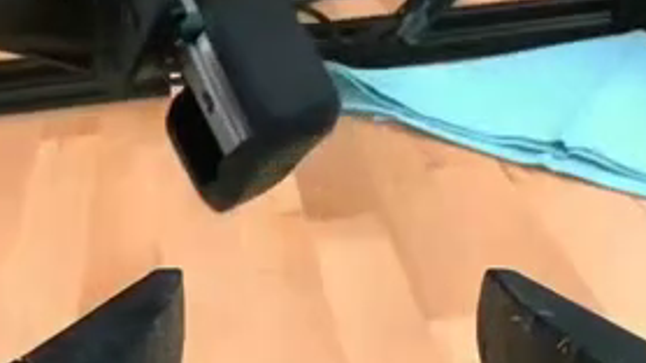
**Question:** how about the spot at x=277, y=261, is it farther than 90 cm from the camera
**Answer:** no

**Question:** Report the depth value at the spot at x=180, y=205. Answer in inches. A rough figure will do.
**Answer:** 20 in

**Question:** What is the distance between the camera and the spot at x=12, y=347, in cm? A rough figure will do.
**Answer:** 39 cm

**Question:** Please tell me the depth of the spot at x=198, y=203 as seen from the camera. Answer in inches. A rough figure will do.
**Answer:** 20 in

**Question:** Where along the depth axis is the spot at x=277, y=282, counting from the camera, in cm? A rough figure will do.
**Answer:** 44 cm

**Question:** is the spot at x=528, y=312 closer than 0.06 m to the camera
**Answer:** no

